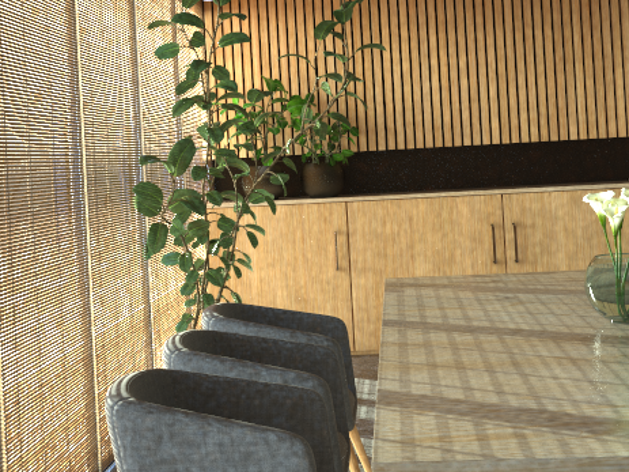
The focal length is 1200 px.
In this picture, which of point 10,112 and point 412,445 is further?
point 10,112

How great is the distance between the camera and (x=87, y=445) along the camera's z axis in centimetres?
600

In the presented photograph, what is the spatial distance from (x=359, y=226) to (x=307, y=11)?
196 cm

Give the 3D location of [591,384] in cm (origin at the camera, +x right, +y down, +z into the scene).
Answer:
(75, 40, 337)

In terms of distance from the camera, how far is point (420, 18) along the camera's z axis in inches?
402

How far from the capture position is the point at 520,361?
3784 millimetres

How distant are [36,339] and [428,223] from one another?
16.4 feet

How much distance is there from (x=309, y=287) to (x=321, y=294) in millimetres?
112

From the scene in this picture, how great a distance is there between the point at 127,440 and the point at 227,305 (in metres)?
2.24

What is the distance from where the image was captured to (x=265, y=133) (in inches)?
416

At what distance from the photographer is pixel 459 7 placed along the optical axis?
10.2m

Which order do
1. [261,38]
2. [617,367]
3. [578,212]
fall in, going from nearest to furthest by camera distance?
1. [617,367]
2. [578,212]
3. [261,38]

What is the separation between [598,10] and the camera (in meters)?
10.1

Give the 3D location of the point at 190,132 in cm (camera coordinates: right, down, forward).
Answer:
(-98, -82, 945)

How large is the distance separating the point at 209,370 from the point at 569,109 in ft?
21.5

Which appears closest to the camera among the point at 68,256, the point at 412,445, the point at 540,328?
the point at 412,445

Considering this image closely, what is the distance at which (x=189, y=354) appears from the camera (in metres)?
4.35

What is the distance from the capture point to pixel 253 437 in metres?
3.37

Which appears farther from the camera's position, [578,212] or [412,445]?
[578,212]

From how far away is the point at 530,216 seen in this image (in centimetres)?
967

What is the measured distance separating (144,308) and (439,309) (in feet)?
9.38

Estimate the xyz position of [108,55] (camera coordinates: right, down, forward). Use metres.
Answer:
(-1.17, -1.02, 6.74)

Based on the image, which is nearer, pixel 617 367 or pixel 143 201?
pixel 617 367
